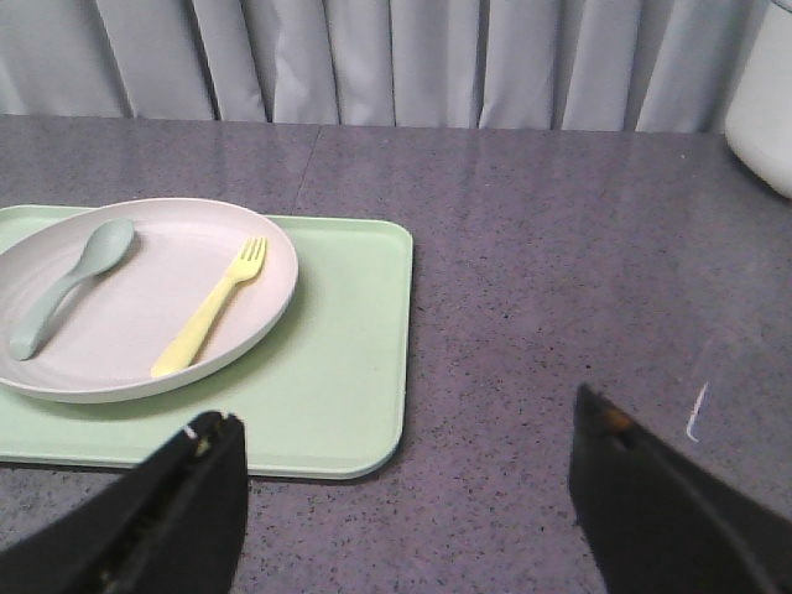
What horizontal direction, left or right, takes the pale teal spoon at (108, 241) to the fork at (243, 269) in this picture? right
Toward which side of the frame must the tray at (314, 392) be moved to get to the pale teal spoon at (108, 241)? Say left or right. left
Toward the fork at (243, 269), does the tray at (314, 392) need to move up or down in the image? up
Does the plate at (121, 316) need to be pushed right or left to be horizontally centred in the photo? right
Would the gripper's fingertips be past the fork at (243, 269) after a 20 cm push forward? no
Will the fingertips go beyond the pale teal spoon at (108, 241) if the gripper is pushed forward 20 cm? no
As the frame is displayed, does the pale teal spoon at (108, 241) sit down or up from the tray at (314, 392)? up
